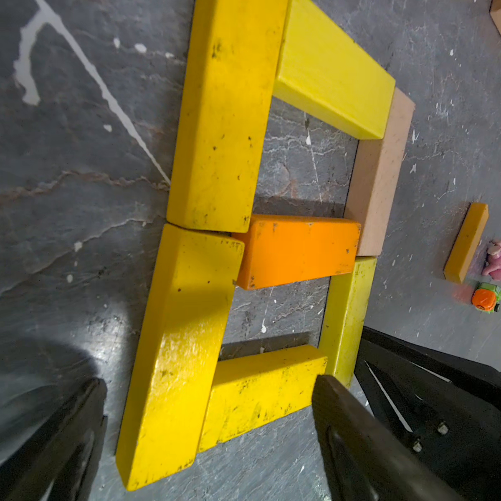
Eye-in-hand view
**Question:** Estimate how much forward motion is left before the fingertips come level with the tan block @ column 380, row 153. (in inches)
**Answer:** Close to 3.8 inches.

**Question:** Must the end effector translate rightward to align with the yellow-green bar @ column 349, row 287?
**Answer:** Yes.

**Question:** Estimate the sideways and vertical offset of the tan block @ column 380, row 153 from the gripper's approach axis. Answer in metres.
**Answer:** Move 0.094 metres right and 0.058 metres up.

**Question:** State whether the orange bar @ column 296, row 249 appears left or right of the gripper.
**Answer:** Confirmed: right.

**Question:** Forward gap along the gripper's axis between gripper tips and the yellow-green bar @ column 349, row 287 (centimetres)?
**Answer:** 7.4 centimetres ahead.

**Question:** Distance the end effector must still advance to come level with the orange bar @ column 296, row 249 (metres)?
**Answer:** Roughly 0.050 metres ahead of the tips.

